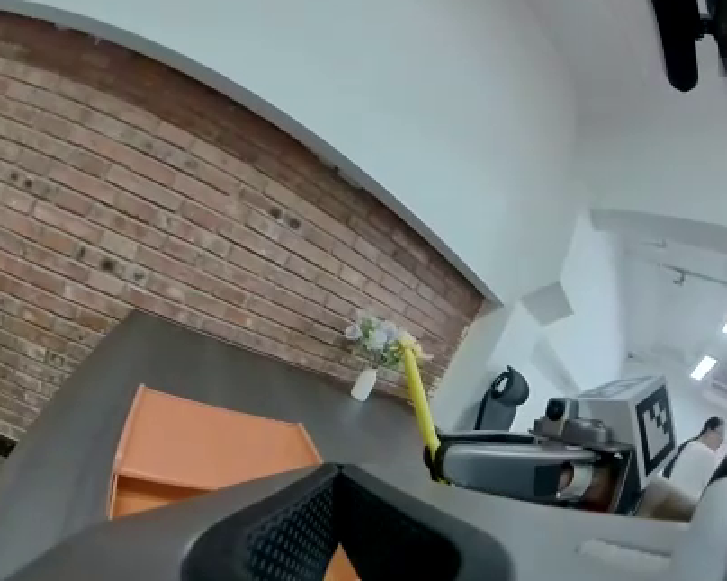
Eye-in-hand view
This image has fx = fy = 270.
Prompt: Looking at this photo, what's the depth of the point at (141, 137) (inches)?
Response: Around 22.9 inches.

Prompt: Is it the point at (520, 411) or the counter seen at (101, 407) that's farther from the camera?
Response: The point at (520, 411).

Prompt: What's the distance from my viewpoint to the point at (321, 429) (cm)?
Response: Around 55.9 centimeters.

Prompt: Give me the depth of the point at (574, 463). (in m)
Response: Around 0.126 meters.

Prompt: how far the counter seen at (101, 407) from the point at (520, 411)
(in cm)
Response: Around 257.4 centimeters.

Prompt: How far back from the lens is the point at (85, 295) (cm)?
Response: Around 55.3 centimeters.

